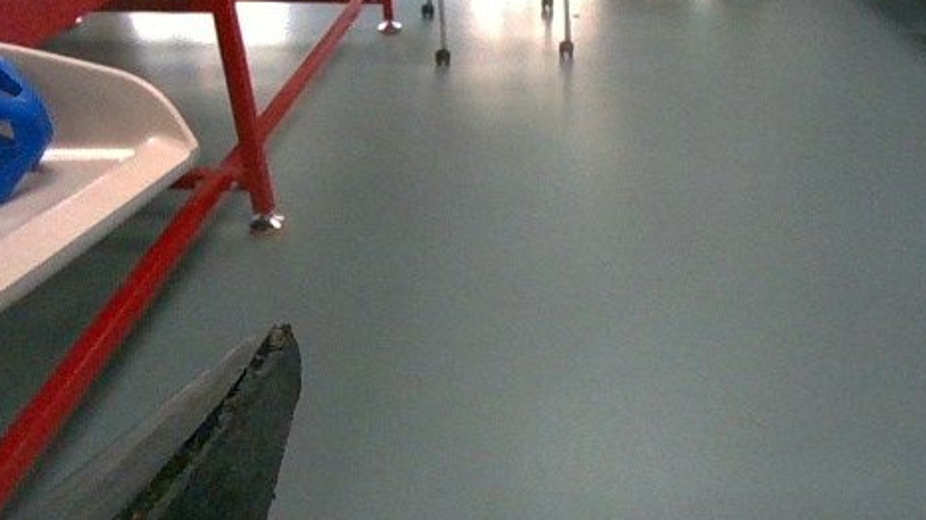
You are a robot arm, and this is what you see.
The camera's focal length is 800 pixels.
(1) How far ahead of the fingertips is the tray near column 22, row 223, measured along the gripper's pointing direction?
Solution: Roughly 152 mm ahead of the tips.
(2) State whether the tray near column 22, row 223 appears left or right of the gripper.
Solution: Left, no doubt.
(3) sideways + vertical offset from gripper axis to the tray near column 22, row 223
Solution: It's 195 mm to the left and 83 mm down.
